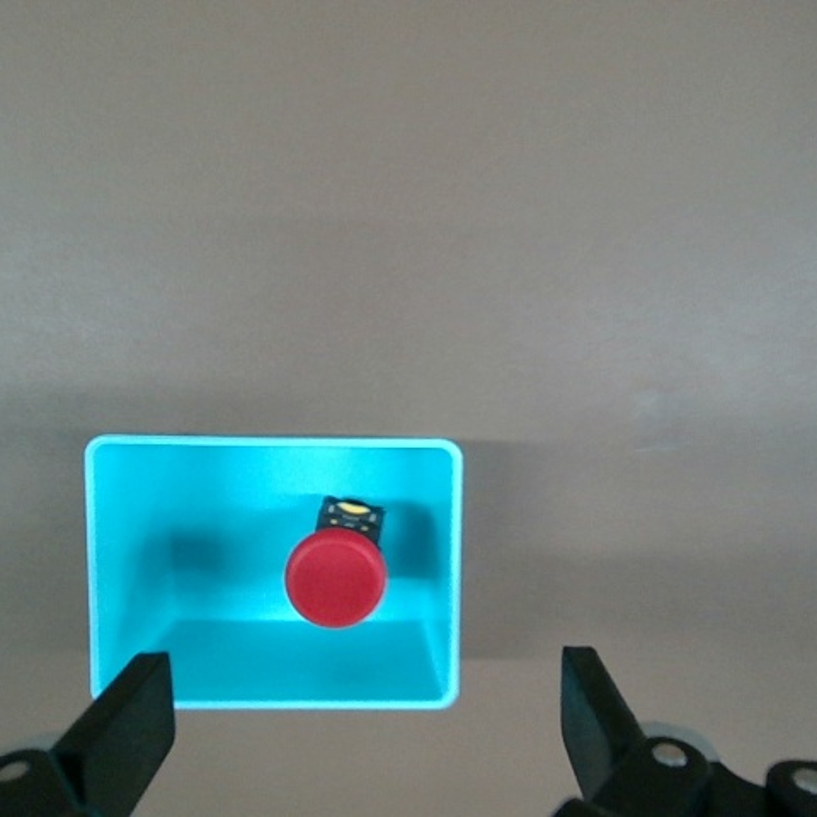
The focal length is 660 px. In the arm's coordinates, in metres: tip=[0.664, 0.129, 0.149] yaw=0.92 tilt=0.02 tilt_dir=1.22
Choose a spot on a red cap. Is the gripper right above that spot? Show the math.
Red cap: pixel (334, 576)
Going straight down, the gripper lands at: (381, 565)
Offset right in the picture ~ -0.017 m
Offset up in the picture ~ -0.003 m
Picture right, in the arm's axes = (cos(yaw), sin(yaw)) = (cos(0.92), sin(0.92)) = (0.606, 0.796)
Picture up, in the arm's axes = (-sin(yaw), cos(yaw)) = (-0.796, 0.606)
Move = offset right * picture right + offset up * picture up = -0.017 * (0.606, 0.796) + (-0.003) * (-0.796, 0.606) = (-0.008, -0.015) m
Target = tip + move = (0.664, 0.129) + (-0.008, -0.015) = (0.656, 0.114) m
Distance to move = sqrt((-0.008)**2 + (-0.015)**2) = 0.017 m
Lined up (within 0.02 m)? 0.017 < 0.02, so yes
